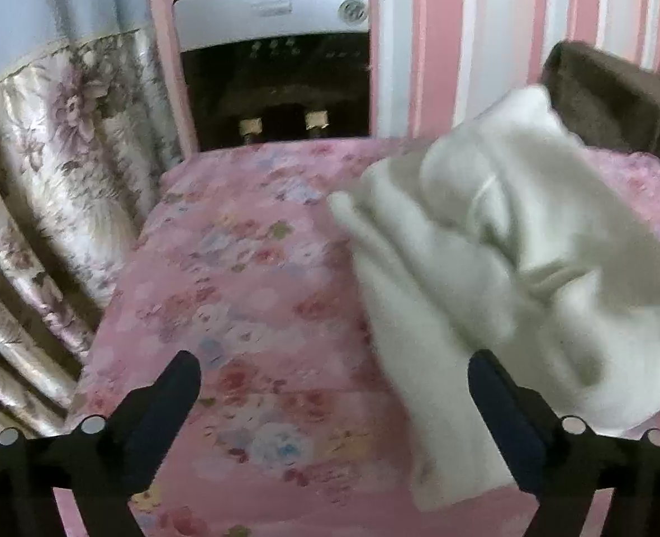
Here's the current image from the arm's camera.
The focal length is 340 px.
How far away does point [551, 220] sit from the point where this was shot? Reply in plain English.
Around 179 mm.

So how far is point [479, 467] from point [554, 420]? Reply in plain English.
About 104 mm apart.

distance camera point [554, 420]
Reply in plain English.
Point [554, 420] sits about 67 mm away.

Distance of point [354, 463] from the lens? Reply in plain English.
Roughly 191 mm.

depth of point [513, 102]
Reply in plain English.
It's 262 mm away.

